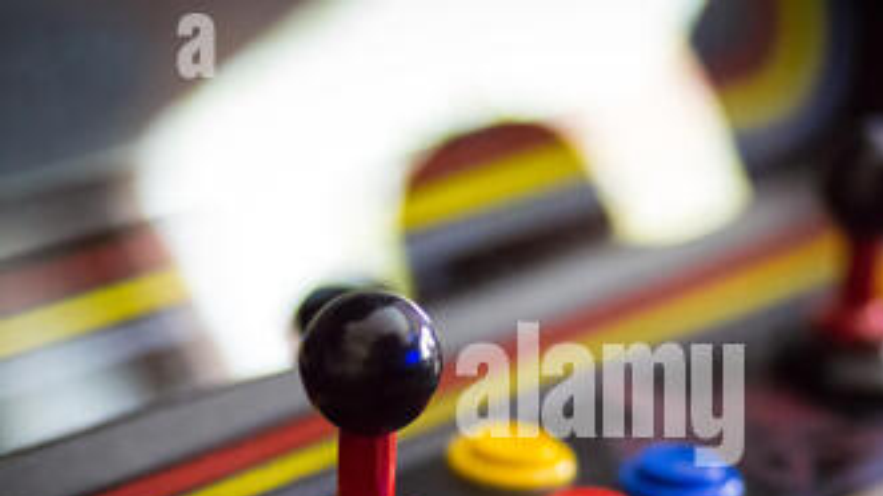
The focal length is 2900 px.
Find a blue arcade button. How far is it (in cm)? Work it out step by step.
Location: (681, 478)
Opposite edges: (622, 470), (745, 486)
Apparent size = √((745 − 622)² + (486 − 470)²) = 124 px
Real size ≈ 3.3 cm
Depth = focal length × real size ÷ apparent size = 2900 × 3.3 ÷ 124 = 77.2 cm
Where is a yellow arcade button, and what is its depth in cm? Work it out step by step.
Location: (513, 457)
Opposite edges: (446, 452), (574, 462)
Apparent size = √((574 − 446)² + (462 − 452)²) = 128 px
Real size ≈ 3.5 cm
Depth = focal length × real size ÷ apparent size = 2900 × 3.5 ÷ 128 = 79.3 cm
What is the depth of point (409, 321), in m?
0.683
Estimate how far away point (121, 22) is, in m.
0.797
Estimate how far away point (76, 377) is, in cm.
78.2
